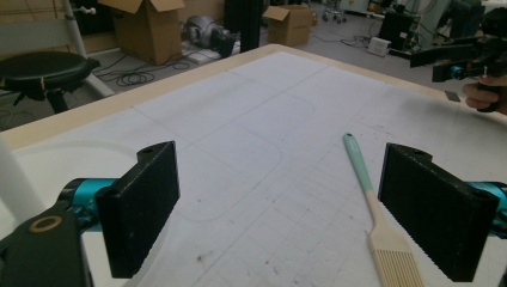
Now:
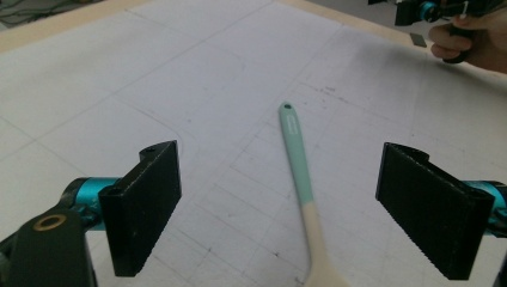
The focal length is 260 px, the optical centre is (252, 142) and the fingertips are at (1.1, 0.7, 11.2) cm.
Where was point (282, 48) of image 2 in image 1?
[340, 98]
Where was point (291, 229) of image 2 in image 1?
[359, 204]
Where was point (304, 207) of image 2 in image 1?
[367, 193]
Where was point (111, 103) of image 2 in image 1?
[231, 126]
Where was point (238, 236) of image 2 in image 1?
[325, 204]
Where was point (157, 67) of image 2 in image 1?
[255, 107]
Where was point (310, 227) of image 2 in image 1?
[372, 204]
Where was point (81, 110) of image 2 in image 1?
[214, 130]
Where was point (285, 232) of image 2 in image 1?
[355, 206]
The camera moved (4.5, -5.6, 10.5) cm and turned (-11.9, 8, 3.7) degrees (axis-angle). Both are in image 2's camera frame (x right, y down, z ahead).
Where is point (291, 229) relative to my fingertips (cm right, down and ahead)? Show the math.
Match in image 1: (359, 204)
Lens distortion: small
With the camera's turn undone = (359, 204) rotated by (11.9, -8, -3.7) degrees = (318, 142)
Parallax in y = 142 − 229 = -87 px
Pixels from centre = 142 − 142 = 0 px
Depth = (focal length × move down − pixels from centre × move ahead) / parallax = (260 × (-5.6) − 0 × 10.5) / (-87) = (-1456 − 0) / (-87) = -1456 / (-87) = 16.7 cm
Right of the camera = (x − centre x) × depth / focal length = (291 − 252) × 16.7 / 260 = 2.5 cm
Down from the camera = (y − centre y) × depth / focal length = (229 − 142) × 16.7 / 260 = 5.6 cm
Offset = (right, down, depth) − fingertips = (2.5, 5.6, 16.7) − (1.1, 0.7, 11.2) = (1.4, 4.9, 5.5) cm
Between the fingers? no
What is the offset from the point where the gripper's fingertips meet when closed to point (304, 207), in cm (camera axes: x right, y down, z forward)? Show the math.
Match in image 1: (367, 193)
Lens distortion: small
With the camera's turn undone = (367, 193) rotated by (11.9, -8, -3.7) degrees = (326, 131)
Parallax in y = 131 − 207 = -76 px
Pixels from centre = 131 − 142 = -11 px
Depth = (focal length × move down − pixels from centre × move ahead) / parallax = (260 × (-5.6) − (-11) × 10.5) / (-76) = (-1456 − (-115.5)) / (-76) = -1340.5 / (-76) = 17.6 cm
Right of the camera = (x − centre x) × depth / focal length = (304 − 252) × 17.6 / 260 = 3.5 cm
Down from the camera = (y − centre y) × depth / focal length = (207 − 142) × 17.6 / 260 = 4.4 cm
Offset = (right, down, depth) − fingertips = (3.5, 4.4, 17.6) − (1.1, 0.7, 11.2) = (2.4, 3.7, 6.4) cm
Between the fingers? no
